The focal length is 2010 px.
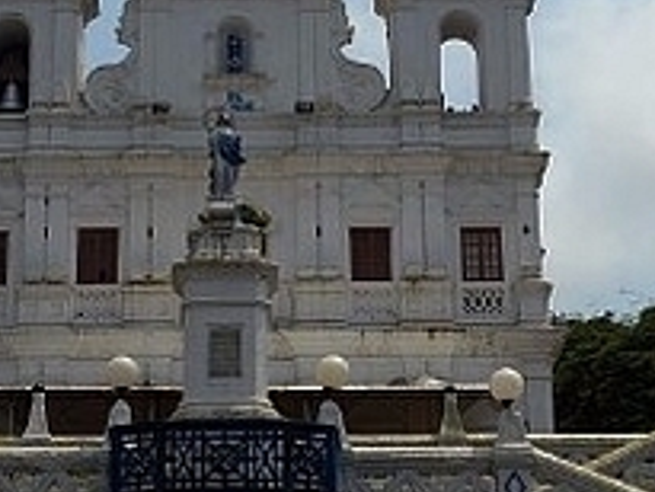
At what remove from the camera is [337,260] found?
136 feet

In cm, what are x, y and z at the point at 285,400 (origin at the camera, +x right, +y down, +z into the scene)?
(-73, 270, 3529)

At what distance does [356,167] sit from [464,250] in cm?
283

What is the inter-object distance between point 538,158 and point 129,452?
2064 centimetres

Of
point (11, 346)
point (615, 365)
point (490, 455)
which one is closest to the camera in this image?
point (490, 455)

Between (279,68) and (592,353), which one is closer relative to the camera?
(279,68)

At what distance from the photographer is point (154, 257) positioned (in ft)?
136

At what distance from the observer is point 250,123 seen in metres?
42.3

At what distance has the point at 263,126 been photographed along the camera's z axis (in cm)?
4239

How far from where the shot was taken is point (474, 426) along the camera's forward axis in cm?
3598

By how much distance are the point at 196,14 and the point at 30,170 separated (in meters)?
5.10

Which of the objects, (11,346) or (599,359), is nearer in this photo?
(11,346)

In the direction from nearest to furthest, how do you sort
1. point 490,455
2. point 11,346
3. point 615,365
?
point 490,455, point 11,346, point 615,365

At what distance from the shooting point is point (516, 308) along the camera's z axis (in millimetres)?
40626

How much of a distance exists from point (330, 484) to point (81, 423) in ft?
46.6

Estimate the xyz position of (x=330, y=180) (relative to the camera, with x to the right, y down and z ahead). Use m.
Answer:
(0.06, -1.37, 41.97)

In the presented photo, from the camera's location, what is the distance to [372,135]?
138 feet

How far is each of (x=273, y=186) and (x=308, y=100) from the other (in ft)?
6.88

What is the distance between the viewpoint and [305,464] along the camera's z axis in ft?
74.3

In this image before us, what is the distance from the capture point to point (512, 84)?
141 feet

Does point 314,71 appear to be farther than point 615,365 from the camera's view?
No

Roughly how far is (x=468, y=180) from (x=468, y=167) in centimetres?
27

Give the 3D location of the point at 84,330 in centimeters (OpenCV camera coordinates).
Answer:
(-484, 169, 3991)
